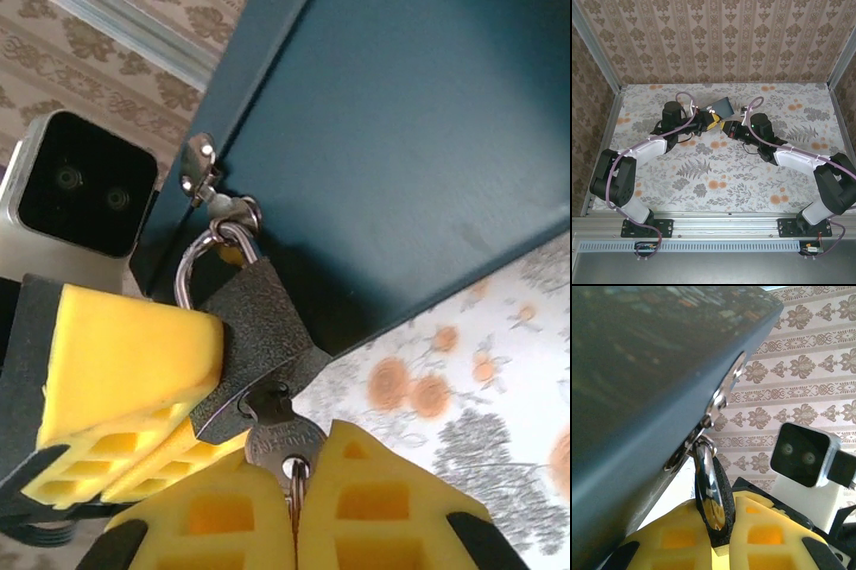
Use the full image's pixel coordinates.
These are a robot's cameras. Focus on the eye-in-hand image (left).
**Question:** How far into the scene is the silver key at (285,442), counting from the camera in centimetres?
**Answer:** 8.7 cm

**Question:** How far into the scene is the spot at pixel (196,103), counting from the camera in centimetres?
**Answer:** 72.3 cm

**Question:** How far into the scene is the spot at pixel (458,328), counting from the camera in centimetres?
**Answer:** 30.6 cm

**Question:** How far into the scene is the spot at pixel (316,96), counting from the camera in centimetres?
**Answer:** 8.6 cm

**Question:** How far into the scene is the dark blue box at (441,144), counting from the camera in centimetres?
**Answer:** 7.1 cm

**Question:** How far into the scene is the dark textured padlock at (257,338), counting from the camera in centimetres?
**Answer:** 9.2 cm

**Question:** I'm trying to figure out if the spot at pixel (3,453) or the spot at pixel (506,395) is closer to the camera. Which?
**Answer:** the spot at pixel (3,453)

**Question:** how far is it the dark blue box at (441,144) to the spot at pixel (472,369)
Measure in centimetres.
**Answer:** 24.5 cm

